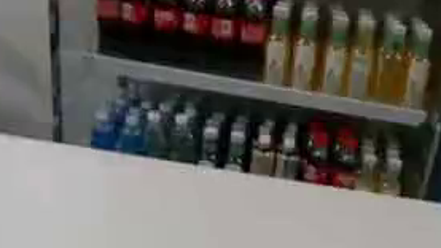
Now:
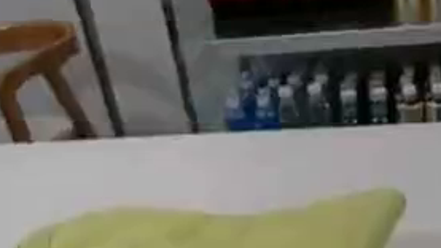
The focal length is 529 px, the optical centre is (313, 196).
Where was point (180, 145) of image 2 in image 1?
[33, 147]
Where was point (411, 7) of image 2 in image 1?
[277, 70]
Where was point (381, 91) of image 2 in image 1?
[240, 135]
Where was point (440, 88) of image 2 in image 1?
[291, 143]
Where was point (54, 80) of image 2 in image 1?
out of view
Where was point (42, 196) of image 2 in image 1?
out of view
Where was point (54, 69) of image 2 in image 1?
out of view
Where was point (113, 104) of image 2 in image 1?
out of view
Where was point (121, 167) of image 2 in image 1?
out of view
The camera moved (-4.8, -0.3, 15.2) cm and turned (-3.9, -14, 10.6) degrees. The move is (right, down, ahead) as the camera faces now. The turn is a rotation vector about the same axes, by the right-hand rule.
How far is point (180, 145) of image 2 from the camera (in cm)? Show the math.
Same point in image 1: (33, 147)
Lens distortion: small
Corrected for the turn = (33, 147) rotated by (3.9, 14, -10.6) degrees = (174, 153)
Disparity in y = 153 - 145 = 8 px, too small to triangulate
Estimated depth ≈ 54.4 cm
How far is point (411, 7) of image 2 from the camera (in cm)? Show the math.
Same point in image 1: (277, 70)
Lens distortion: small
Corrected for the turn = (277, 70) rotated by (3.9, 14, -10.6) degrees = (380, 27)
Disparity in x = 380 - 411 = -31 px
Pixels from centre = 380 - 313 = 67 px
Depth = (focal length × move right - pixels from centre × move ahead) / disparity = (529 × (-4.8) - 67 × 15.2) / (-31) = (-2539.2 - 1018.4) / (-31) = -3557.6 / (-31) = 114.8 cm
